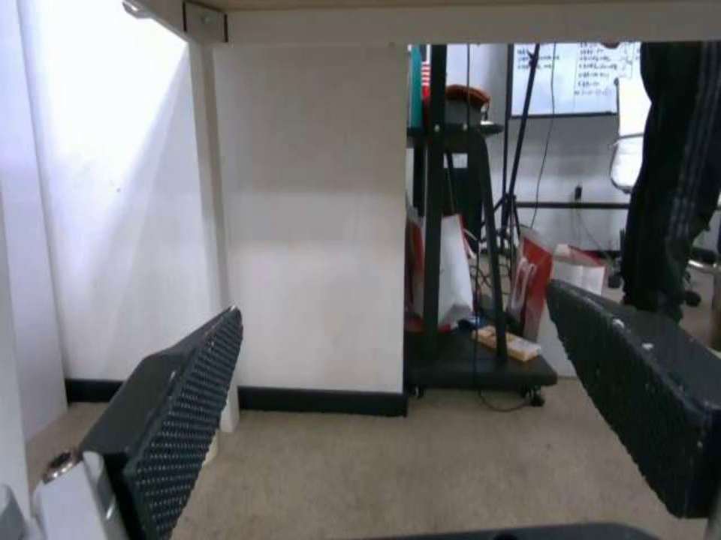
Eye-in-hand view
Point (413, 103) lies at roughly 97.9 cm from the camera.
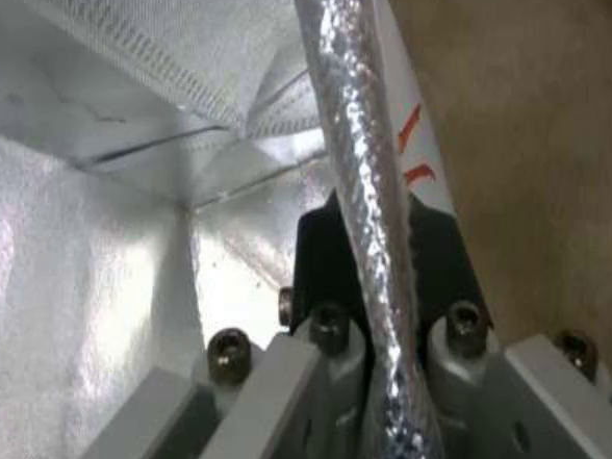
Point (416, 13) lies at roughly 97.7 cm from the camera.
